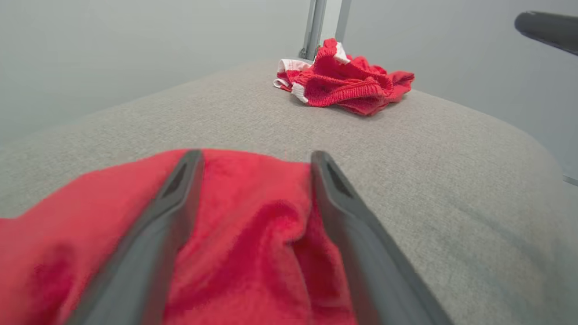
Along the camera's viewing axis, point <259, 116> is 32.3 centimeters out.
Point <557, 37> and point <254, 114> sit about 25.4 centimeters from each other.
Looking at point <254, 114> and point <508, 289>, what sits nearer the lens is point <508, 289>.
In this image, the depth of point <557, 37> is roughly 13.4 centimeters.
